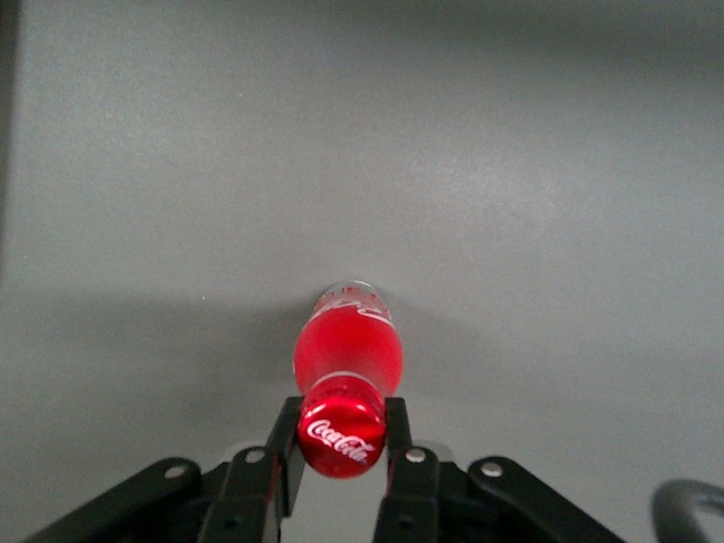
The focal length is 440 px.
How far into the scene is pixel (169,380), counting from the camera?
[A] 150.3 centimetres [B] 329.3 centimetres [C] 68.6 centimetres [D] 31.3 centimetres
D
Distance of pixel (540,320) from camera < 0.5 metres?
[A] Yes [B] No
A
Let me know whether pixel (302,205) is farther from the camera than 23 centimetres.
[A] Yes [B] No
A
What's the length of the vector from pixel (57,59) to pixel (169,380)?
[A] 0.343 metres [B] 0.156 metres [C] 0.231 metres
C
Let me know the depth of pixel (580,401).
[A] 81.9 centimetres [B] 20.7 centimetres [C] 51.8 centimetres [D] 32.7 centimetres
D
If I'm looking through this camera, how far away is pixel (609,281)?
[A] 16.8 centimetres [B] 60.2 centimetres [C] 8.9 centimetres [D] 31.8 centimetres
D
